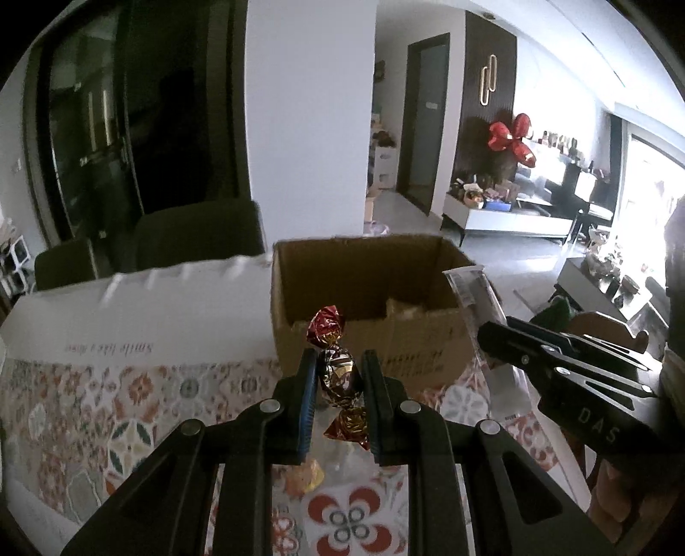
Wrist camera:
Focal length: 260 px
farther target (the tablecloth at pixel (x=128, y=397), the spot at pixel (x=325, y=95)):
the spot at pixel (x=325, y=95)
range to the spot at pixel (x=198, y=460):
5.3cm
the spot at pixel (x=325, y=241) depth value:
32.3cm
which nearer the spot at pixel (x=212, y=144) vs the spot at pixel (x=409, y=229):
the spot at pixel (x=212, y=144)
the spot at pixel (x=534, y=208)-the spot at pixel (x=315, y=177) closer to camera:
the spot at pixel (x=315, y=177)
